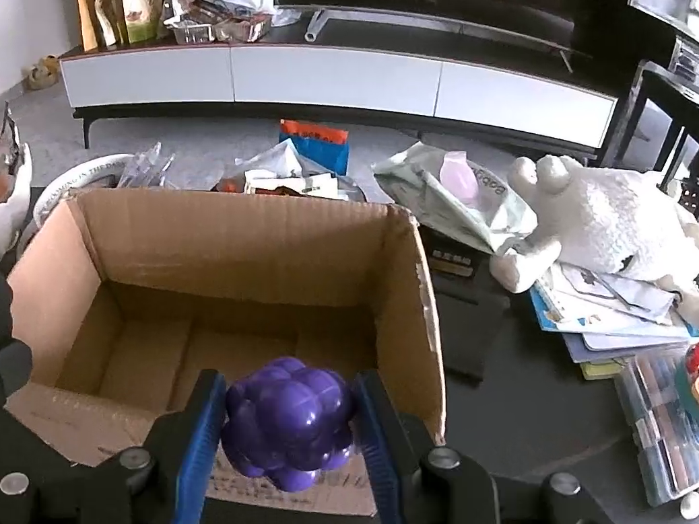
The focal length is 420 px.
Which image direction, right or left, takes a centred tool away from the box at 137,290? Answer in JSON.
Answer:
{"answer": "right"}
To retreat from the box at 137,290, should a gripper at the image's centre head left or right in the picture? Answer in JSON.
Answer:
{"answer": "right"}
